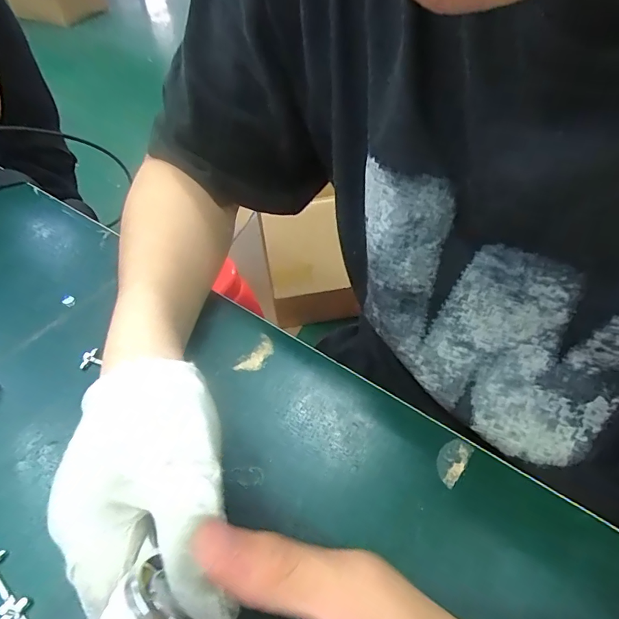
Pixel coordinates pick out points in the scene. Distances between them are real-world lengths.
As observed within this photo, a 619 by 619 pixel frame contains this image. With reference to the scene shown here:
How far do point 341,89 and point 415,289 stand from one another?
4.98 inches

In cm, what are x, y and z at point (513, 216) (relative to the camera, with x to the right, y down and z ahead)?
(11.0, -5.0, 24.5)

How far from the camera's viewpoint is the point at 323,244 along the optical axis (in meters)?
1.059

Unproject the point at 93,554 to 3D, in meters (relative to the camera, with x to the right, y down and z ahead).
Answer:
(-0.080, 0.090, 0.150)

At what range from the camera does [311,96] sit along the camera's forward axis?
28.8 cm

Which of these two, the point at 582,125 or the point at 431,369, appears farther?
the point at 431,369

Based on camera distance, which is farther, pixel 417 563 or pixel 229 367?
pixel 229 367

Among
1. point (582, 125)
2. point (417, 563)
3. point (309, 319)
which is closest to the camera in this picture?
point (582, 125)

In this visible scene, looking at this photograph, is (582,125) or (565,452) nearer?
(582,125)

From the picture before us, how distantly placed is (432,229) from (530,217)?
52 millimetres

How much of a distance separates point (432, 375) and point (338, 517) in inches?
4.80

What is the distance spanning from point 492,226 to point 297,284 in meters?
0.790

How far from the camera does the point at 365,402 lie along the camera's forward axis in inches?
11.42

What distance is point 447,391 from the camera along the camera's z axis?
311mm

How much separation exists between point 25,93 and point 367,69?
762 mm

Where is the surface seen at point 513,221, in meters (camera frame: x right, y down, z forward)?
(0.112, -0.047, 0.248)

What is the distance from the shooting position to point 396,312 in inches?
11.73

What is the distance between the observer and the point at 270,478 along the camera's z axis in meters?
0.251

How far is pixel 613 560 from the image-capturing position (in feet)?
0.710

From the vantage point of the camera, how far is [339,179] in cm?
29.1

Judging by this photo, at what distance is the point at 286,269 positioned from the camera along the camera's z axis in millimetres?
1020

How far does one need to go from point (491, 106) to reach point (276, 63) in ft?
0.458

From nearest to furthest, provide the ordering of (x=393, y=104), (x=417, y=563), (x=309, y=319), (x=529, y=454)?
(x=417, y=563)
(x=393, y=104)
(x=529, y=454)
(x=309, y=319)
